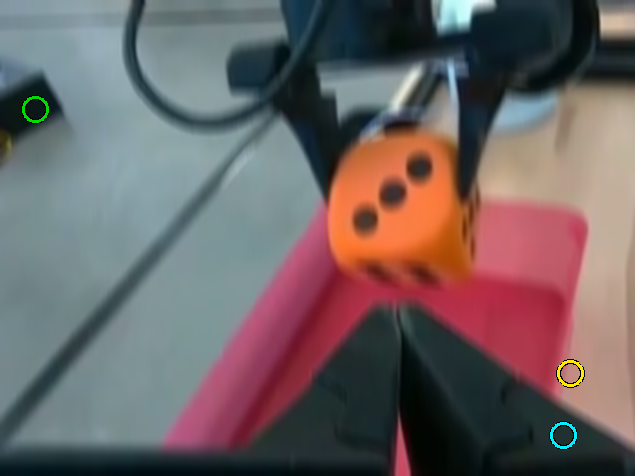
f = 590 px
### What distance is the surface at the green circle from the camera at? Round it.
About 291 cm.

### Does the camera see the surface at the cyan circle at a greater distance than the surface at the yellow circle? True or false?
False.

